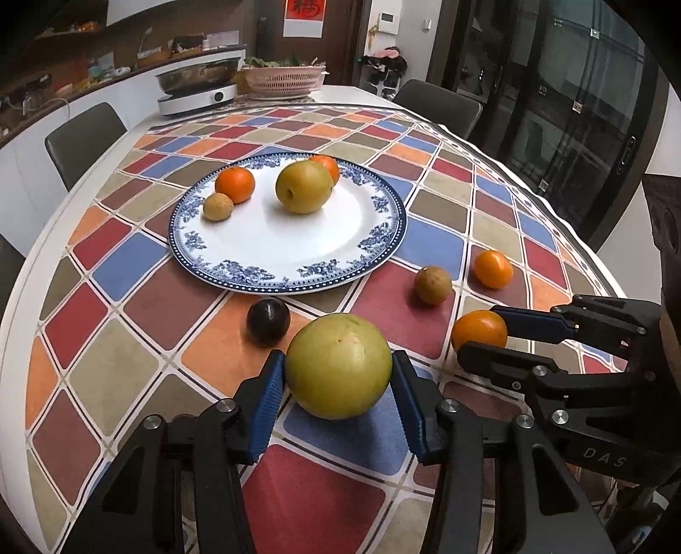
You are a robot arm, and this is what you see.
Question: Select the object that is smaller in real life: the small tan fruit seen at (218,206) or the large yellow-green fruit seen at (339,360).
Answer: The small tan fruit

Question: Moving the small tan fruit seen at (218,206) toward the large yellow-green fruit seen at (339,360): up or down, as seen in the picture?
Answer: Down

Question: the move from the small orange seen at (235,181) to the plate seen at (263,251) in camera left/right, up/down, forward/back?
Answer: Right 0.038 meters; down 0.070 meters; back 0.020 meters

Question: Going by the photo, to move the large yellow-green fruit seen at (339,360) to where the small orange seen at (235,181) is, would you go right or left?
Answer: Left

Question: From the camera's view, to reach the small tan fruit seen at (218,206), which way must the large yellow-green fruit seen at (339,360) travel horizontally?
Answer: Left

